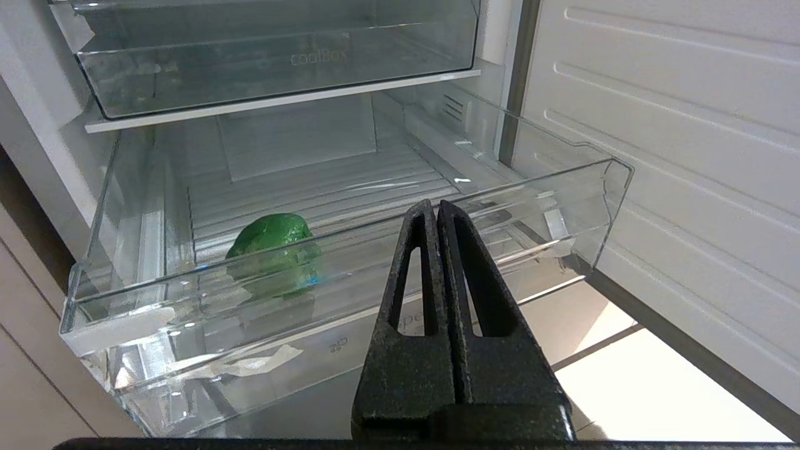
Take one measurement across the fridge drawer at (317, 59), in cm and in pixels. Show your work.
True span ≈ 38.0 cm
Opposite edges: (77, 59), (472, 59)
Apparent span = 472 - 77 = 395 px
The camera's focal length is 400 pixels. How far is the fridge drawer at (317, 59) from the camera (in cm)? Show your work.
Depth = focal length · true span / apparent span = 400 · 38.0 / 395 = 38.5 cm
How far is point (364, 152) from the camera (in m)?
0.599
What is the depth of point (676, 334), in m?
0.373
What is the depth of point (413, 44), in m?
0.455
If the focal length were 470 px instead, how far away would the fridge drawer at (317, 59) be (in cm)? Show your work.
Depth = focal length · true span / apparent span = 470 · 38.0 / 395 = 45.2 cm
